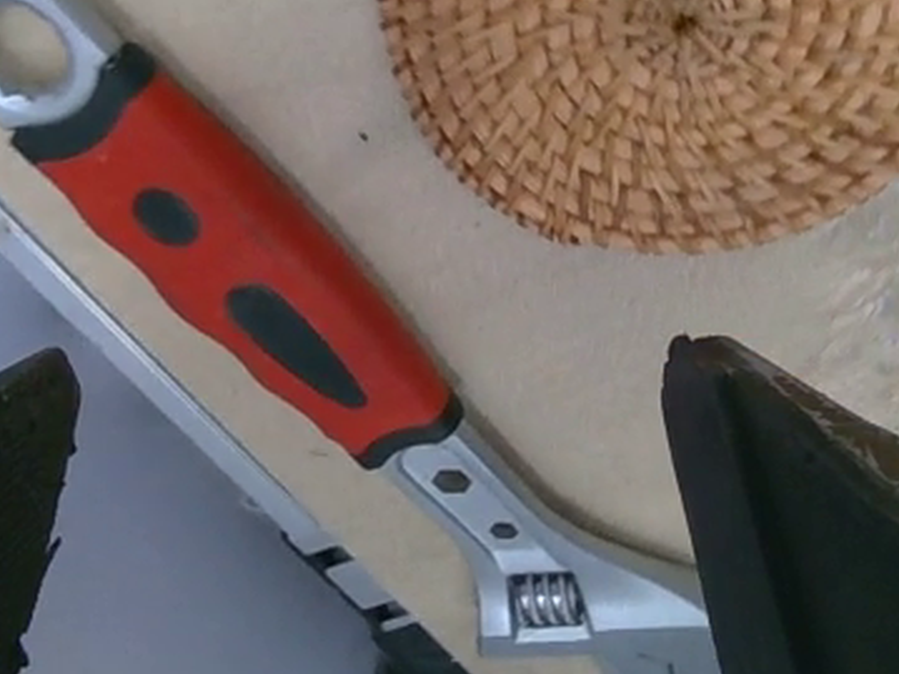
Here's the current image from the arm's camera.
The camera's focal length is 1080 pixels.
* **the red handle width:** 3.4 cm.
